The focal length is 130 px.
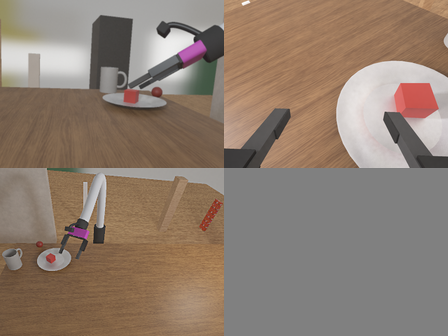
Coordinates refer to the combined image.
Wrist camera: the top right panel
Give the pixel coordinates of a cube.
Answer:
(415, 100)

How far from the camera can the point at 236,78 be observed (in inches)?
10.95

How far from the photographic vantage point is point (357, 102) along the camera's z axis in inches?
7.82

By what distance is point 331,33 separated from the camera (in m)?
0.317

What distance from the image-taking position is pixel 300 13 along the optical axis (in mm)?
394

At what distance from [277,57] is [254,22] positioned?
0.682 ft

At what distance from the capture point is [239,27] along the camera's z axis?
0.401m

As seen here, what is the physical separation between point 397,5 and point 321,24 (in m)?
0.214

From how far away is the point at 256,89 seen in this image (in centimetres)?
25.3

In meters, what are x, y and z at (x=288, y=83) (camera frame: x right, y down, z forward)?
(-0.094, -0.001, 0.249)

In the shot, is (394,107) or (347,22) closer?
(394,107)

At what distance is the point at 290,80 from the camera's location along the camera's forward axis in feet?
0.831

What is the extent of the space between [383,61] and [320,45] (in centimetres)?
14.8

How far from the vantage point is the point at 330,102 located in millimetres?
215

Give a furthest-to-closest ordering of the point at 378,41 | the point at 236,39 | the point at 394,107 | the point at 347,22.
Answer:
the point at 236,39
the point at 347,22
the point at 378,41
the point at 394,107

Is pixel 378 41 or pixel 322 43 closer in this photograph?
pixel 378 41

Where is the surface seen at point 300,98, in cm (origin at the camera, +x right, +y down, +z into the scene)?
(-6.4, 2.7, 22.7)

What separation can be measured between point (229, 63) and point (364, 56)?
326 millimetres

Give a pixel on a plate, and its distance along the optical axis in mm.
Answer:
(379, 98), 202 mm
